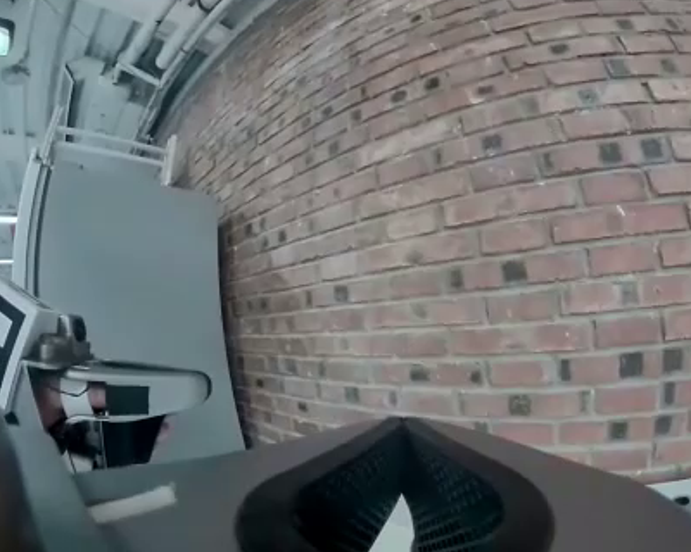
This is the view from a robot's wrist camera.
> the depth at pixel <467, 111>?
Around 42.4 centimeters
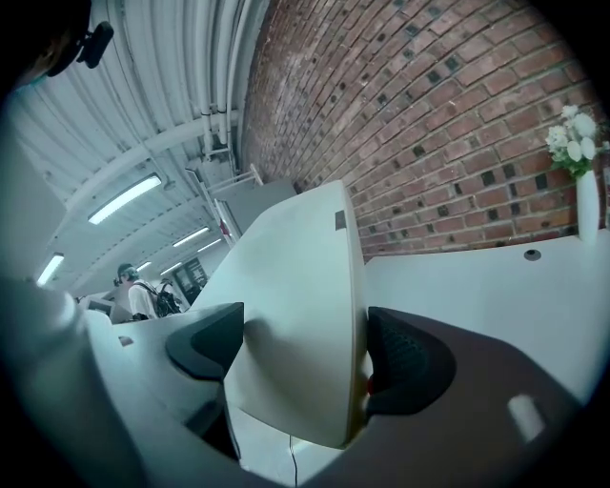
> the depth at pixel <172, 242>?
Around 322.3 centimeters
